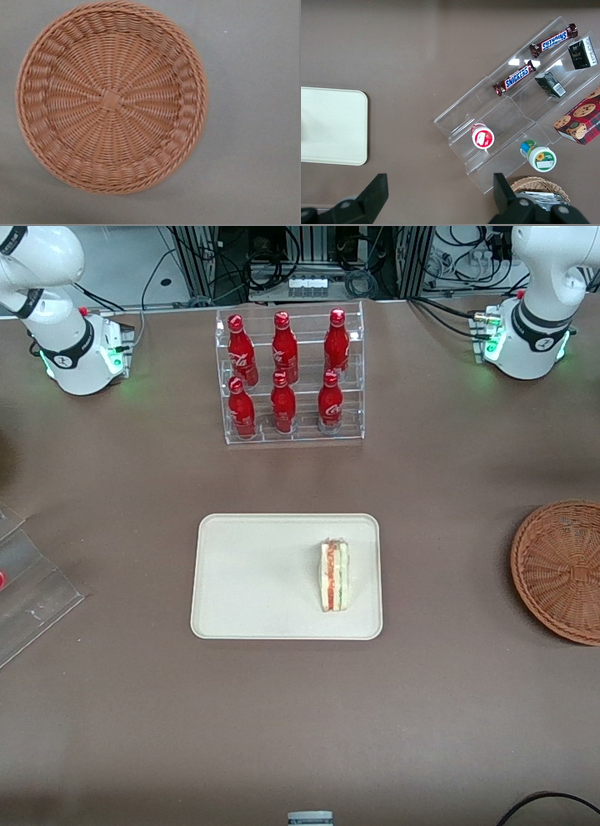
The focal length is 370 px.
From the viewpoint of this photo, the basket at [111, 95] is 0.601 meters away.
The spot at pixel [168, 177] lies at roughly 0.627 meters from the camera.
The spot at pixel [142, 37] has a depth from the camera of 0.593 meters.
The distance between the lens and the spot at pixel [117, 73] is 0.599 meters.
